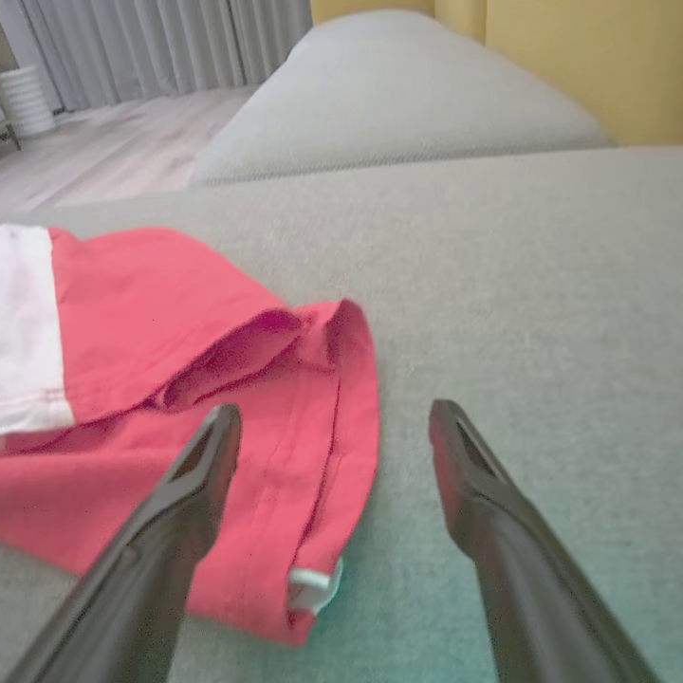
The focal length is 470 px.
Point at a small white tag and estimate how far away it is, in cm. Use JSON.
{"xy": [313, 581], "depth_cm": 12.5}
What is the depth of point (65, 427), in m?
0.169
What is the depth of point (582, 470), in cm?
15.1
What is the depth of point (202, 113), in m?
2.698
